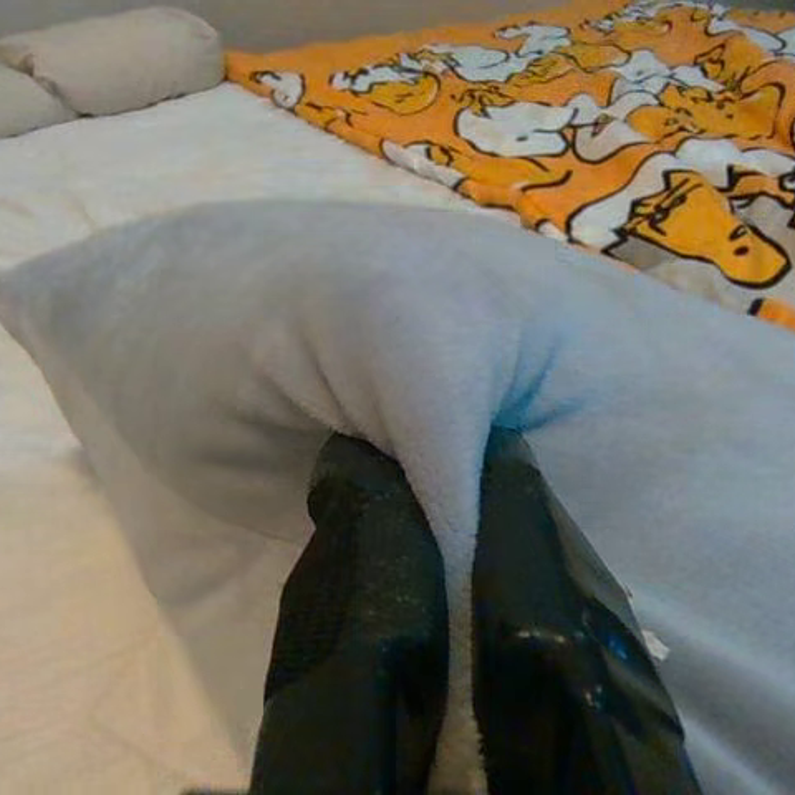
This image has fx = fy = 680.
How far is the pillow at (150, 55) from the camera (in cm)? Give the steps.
Real size ≈ 25.6 cm
Endpoints: (36, 80), (219, 41)
Size in the image = sqrt((219 - 36)^2 + (80 - 41)^2) = 187 px
Distance from the camera = focal length * real size / size in the image = 680 * 25.6 / 187 = 93.1 cm
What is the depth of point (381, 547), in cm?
6.5
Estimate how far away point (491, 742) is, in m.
0.06
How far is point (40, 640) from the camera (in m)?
0.29
